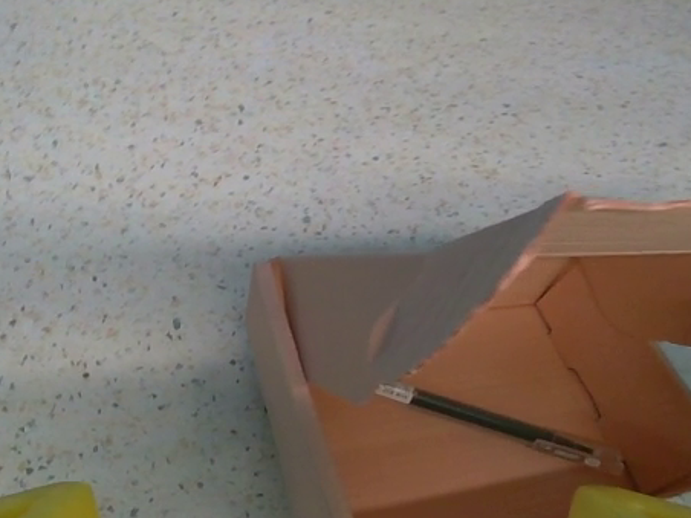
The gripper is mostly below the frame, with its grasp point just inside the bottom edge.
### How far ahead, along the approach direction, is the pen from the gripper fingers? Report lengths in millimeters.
approximately 126 mm

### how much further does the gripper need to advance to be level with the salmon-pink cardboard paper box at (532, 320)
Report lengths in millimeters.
approximately 183 mm

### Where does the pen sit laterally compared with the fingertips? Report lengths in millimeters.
93 mm right

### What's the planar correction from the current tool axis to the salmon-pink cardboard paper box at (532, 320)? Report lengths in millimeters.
95 mm right; 66 mm down

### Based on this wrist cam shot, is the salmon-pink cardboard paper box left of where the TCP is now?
no

